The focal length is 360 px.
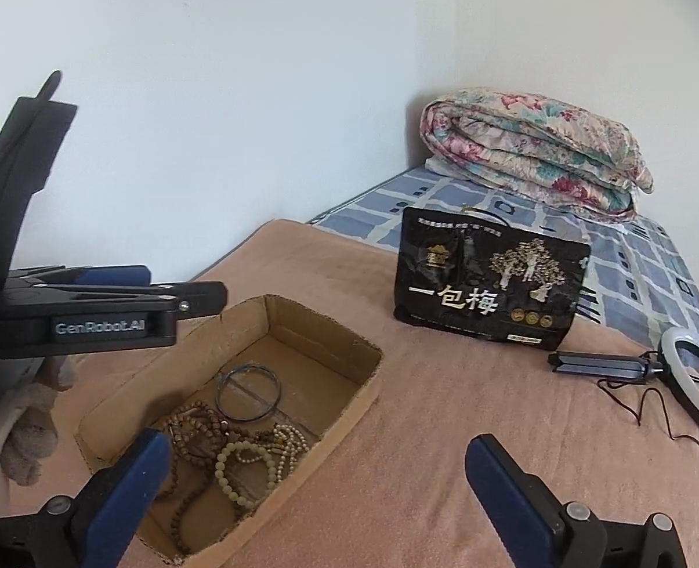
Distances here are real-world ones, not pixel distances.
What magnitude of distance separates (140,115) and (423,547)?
563 millimetres

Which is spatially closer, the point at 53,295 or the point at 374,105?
the point at 53,295

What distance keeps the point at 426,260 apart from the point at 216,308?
0.285 meters

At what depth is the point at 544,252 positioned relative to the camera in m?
0.370

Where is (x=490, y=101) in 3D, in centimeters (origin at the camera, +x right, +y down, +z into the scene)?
(41.8, -54.0, 89.1)

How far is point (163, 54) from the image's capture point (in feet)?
1.173

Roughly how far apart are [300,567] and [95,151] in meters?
0.487

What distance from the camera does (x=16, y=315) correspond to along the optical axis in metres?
0.079

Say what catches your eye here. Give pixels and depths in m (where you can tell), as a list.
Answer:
- blue-grey bangle (248,393)
- open cardboard box (352,411): 0.285 m
- black snack bag (488,286): 0.411 m
- pale green bead bracelet (245,470)

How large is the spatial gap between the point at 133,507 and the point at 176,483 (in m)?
0.225

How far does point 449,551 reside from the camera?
219mm

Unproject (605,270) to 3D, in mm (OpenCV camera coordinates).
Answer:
(581, -51, 657)

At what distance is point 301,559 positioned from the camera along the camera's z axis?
0.212 m

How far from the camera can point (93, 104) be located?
12.04 inches

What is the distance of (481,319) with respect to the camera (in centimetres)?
42.3

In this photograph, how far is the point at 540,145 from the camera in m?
0.888

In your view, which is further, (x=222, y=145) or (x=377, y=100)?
(x=377, y=100)

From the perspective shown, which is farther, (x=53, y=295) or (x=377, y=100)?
(x=377, y=100)
